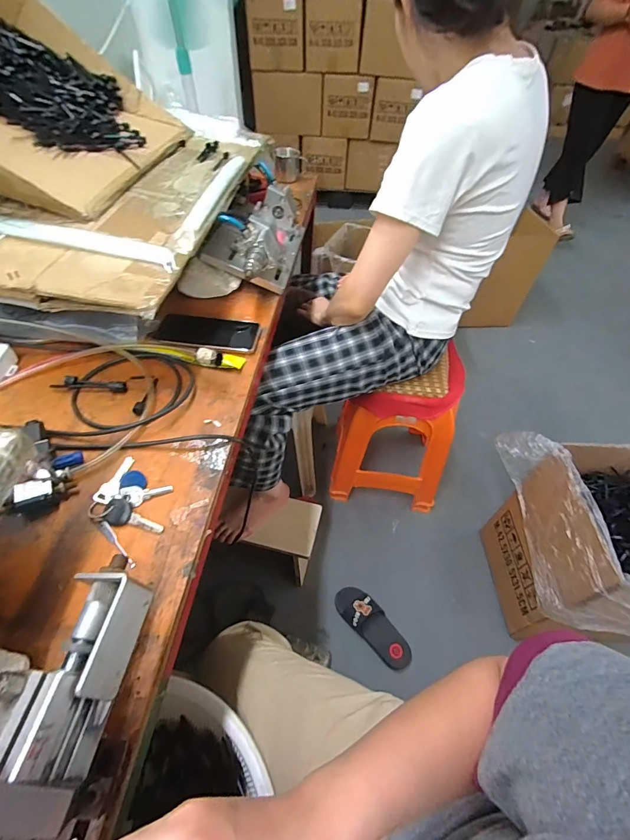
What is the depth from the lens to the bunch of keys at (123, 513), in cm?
41.1
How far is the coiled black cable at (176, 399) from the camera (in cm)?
52.2
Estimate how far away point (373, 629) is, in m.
0.948
